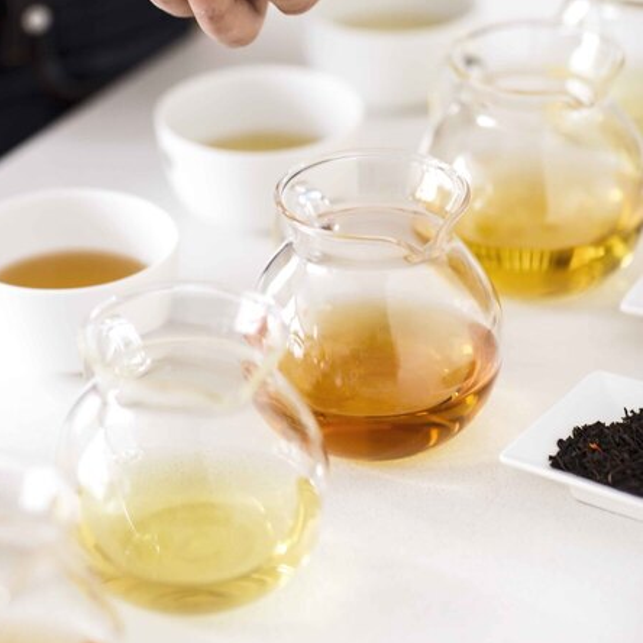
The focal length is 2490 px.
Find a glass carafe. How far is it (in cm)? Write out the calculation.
Location: (193, 449)
Edges: (175, 287), (207, 608)
Size in the image = √((207 − 175)² + (608 − 287)²) = 323 px
Real size ≈ 11.2 cm
Distance = focal length × real size / size in the image = 2490 × 11.2 / 323 = 86.3 cm
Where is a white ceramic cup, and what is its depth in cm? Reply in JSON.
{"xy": [48, 230], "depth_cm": 104.9}
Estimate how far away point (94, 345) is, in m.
0.868
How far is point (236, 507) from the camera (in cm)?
86.0
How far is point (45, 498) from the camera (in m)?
0.800
